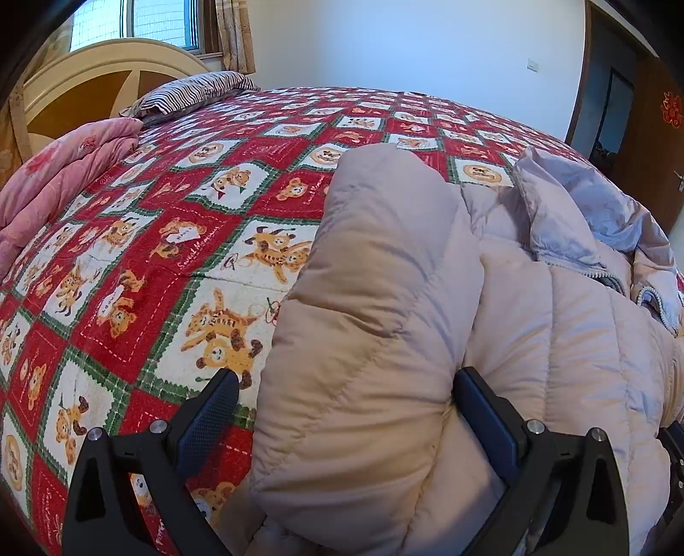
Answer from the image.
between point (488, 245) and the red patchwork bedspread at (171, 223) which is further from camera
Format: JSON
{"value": "red patchwork bedspread at (171, 223)"}
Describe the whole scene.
This is a bedroom with a large bed covered in a red, white and green spread printed with cartoon animals. A pale padded jacket is in front, with black gripper fingers around it. A window with curtains is at the upper left, and a brown door stands open on the right.
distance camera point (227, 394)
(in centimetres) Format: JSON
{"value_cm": 10}
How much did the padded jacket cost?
The photo can't show that.
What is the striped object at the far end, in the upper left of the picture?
It looks like a pillow with dark and light stripes.
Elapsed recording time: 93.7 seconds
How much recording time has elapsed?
The elapsed recording time is 93.7 seconds.
